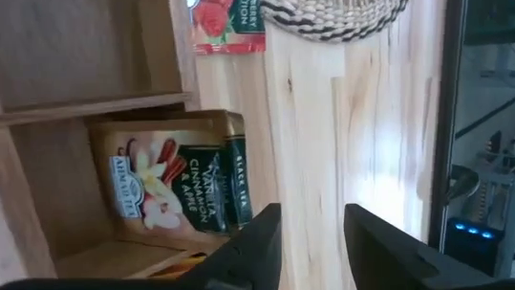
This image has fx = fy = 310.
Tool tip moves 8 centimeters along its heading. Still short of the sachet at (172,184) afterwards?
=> nope
